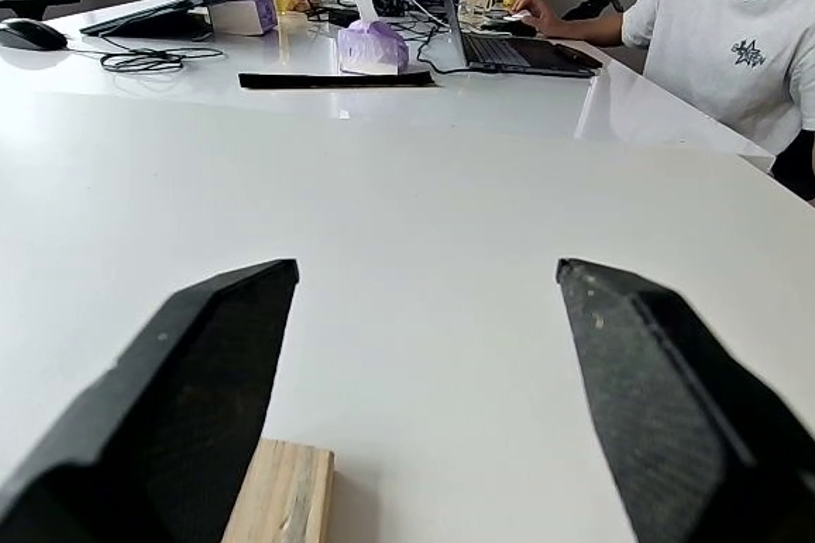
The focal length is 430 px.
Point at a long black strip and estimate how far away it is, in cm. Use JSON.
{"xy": [336, 79], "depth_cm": 59.6}
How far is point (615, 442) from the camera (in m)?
0.074
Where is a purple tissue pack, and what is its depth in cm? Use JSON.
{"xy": [371, 47], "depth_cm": 63.3}
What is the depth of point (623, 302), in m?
0.071
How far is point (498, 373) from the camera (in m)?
0.206
